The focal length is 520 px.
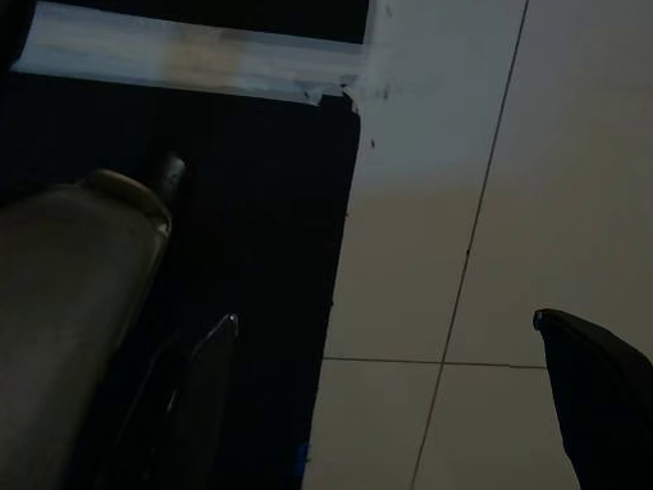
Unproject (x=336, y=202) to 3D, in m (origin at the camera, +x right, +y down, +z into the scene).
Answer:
(0.012, -0.050, 0.617)

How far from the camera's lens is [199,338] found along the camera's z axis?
9.4cm

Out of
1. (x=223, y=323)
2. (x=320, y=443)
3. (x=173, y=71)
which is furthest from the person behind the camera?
(x=320, y=443)

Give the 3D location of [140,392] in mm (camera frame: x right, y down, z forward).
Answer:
(-28, 22, 79)

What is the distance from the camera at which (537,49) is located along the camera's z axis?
597 mm

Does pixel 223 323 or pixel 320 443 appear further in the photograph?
pixel 320 443

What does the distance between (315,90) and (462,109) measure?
0.177 m

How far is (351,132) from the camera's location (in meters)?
0.593

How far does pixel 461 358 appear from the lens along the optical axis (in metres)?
0.723

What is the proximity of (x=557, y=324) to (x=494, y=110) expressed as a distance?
0.567 metres

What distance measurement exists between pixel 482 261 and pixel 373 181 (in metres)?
0.189

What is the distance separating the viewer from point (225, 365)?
0.345 ft

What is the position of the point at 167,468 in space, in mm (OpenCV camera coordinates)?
(-23, 32, 74)

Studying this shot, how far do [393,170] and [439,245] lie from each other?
0.394ft

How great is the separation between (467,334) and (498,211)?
0.579 feet

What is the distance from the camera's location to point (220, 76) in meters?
0.546

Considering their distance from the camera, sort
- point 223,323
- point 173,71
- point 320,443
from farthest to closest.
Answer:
point 320,443, point 173,71, point 223,323

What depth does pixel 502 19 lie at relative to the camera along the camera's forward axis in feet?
1.907

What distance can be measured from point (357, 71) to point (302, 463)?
53.9cm

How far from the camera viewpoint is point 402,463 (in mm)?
787

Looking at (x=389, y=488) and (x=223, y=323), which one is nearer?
(x=223, y=323)

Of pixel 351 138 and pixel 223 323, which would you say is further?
pixel 351 138

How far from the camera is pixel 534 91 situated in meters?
0.614
